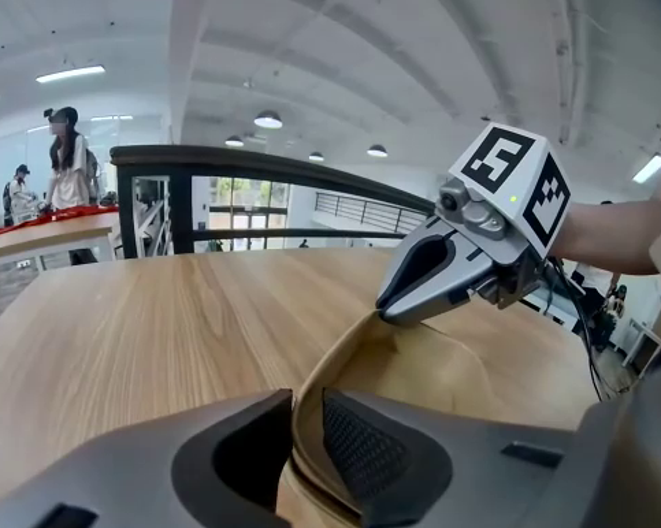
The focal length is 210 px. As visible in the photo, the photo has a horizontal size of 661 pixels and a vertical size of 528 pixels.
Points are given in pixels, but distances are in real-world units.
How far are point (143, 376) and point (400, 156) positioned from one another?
6.914 metres

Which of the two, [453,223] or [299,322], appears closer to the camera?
[453,223]

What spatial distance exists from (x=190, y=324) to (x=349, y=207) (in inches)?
275.82

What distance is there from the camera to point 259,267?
43.0 centimetres

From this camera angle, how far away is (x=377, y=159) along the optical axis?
6231 mm

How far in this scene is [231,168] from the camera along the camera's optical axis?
52.2cm

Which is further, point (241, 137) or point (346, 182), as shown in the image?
point (241, 137)

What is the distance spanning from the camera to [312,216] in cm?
746.5

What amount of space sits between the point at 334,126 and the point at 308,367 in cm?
705.5

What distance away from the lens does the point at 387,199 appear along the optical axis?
0.972 m

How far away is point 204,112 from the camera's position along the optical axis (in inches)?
170.12

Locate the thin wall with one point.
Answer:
(312, 415)

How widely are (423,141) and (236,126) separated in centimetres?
521.4

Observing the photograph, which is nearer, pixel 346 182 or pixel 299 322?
pixel 299 322

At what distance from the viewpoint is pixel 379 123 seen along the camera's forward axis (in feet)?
17.921

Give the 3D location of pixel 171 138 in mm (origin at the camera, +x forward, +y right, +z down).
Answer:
(3831, -3696, -3158)

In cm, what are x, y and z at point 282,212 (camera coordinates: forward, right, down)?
(696.1, -161.9, -178.8)

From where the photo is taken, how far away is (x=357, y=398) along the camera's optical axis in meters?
0.082
